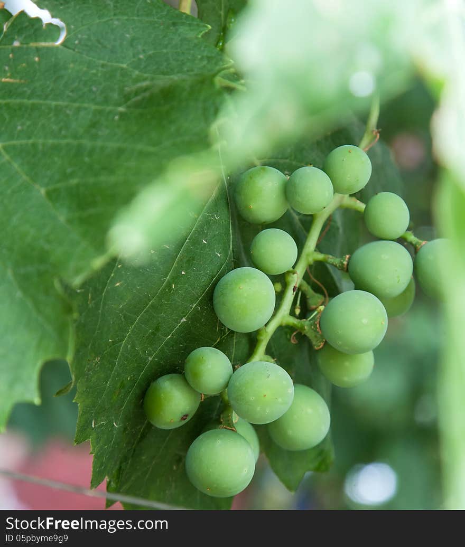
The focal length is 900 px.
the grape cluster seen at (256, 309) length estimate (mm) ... 74
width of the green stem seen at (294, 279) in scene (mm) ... 3
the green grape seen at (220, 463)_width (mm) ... 13
